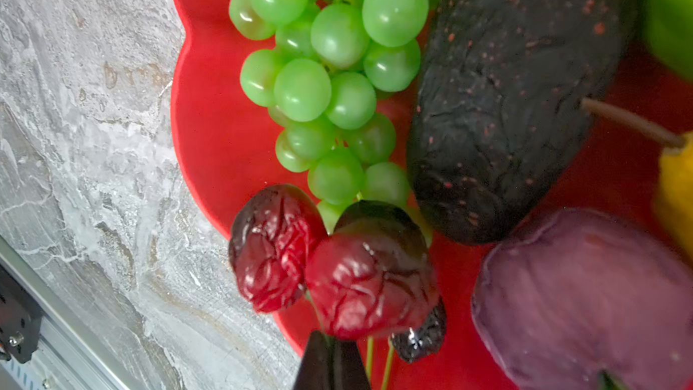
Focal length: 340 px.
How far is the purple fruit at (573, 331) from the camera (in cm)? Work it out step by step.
True size ~ 5.3 cm
Endpoints: (515, 383), (669, 248)
Size in the image = sqrt((669 - 515)**2 + (383 - 248)**2) = 205 px
Depth = focal length * true size / size in the image = 340 * 5.3 / 205 = 8.8 cm
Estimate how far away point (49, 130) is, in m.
0.26
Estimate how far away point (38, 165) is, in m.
0.28
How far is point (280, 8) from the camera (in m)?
0.10
